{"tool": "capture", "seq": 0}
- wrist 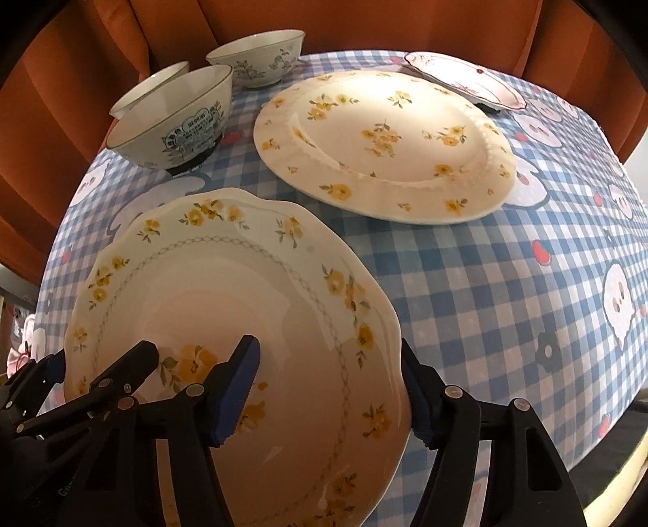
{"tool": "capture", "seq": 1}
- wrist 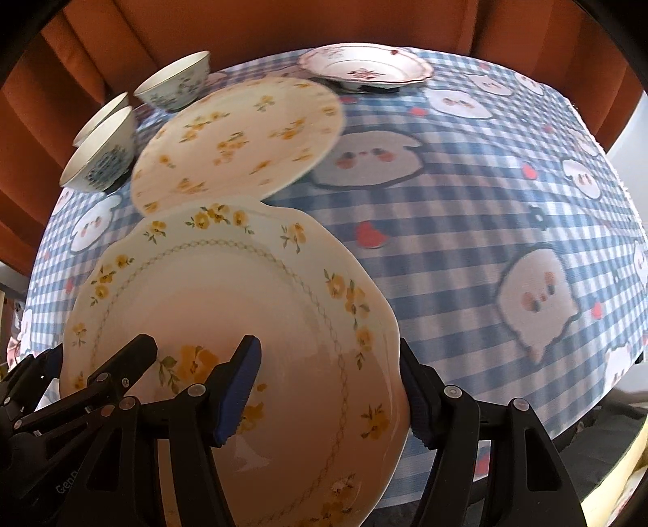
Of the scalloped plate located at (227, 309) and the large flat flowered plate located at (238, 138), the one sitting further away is the large flat flowered plate.
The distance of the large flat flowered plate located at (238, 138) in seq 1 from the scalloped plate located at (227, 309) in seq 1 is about 7.0in.
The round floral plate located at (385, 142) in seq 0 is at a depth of 7.0in.
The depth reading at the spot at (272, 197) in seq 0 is 6.7in.
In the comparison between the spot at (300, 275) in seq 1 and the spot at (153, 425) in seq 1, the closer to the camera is the spot at (153, 425) in seq 1.
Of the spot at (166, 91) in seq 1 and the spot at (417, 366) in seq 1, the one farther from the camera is the spot at (166, 91) in seq 1.
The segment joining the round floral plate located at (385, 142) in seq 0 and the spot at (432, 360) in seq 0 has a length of 6.5in.
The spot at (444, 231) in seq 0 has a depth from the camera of 5.9in.
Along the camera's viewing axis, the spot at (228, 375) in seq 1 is 3.2in out.
